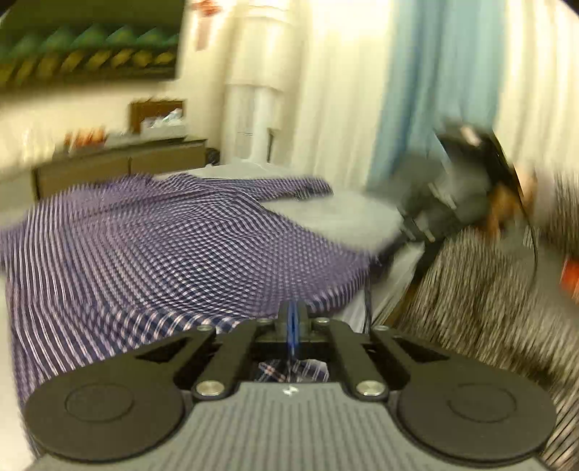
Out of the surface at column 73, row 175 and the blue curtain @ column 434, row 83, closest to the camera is the surface at column 73, row 175.
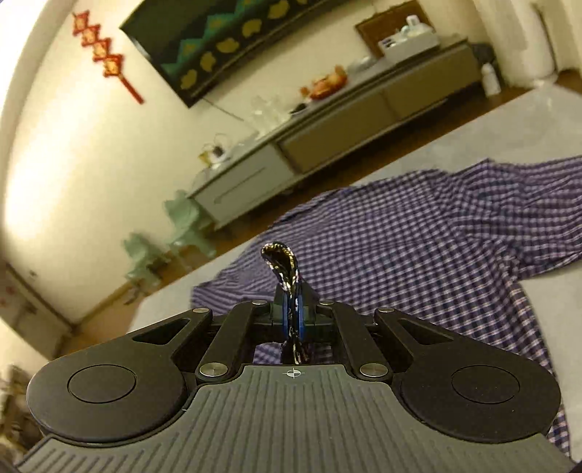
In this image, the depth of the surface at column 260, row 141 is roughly 1.43 m.
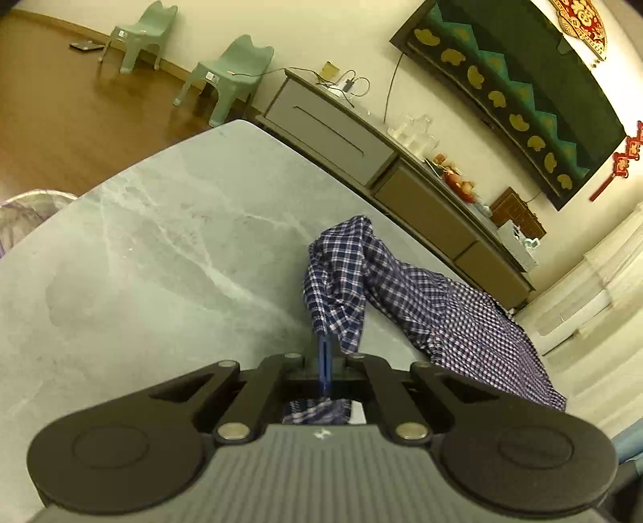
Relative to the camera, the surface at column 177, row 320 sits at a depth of 0.19 m.
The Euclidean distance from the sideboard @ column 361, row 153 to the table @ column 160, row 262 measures 1.27 m.
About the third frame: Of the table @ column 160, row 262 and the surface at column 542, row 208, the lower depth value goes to the table @ column 160, row 262.
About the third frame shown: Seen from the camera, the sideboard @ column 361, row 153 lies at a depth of 1.32 m.
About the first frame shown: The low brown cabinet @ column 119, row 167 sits 1.21 m from the camera.
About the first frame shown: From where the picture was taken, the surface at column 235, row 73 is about 1.66 m away.
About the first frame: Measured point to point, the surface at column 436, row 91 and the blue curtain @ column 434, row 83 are 0.05 m apart.
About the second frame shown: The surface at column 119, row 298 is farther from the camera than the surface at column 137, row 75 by 1.46 m.
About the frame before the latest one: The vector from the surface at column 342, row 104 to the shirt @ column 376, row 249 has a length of 1.11 m.
